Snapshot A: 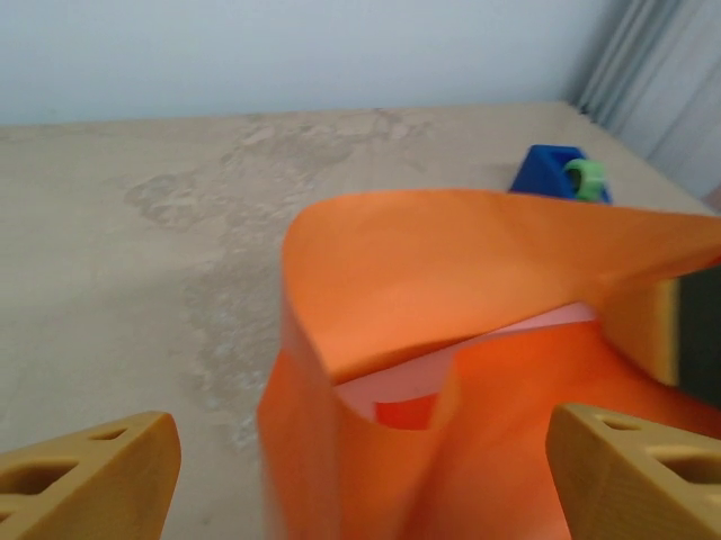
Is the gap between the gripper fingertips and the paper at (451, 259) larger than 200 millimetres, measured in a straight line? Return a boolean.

False

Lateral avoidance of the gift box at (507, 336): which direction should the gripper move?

Left.

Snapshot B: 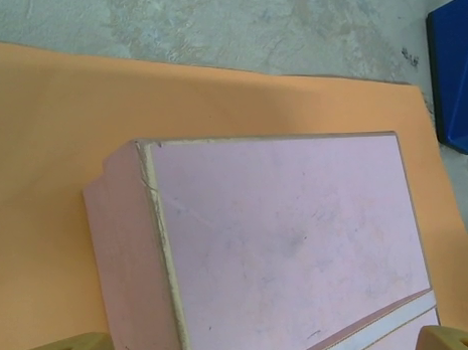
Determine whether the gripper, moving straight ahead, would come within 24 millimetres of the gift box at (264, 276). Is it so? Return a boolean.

True

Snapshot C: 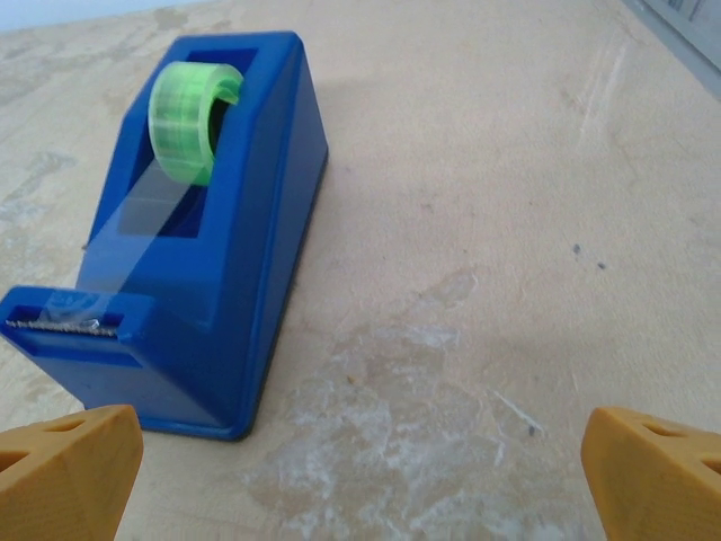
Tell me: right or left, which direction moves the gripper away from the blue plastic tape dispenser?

Right.

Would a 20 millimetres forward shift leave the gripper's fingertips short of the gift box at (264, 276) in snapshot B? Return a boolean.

True

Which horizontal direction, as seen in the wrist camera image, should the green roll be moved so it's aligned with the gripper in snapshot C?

Right.

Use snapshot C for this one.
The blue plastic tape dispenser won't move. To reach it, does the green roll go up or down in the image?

Down.

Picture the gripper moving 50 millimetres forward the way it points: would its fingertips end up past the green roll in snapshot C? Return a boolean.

False

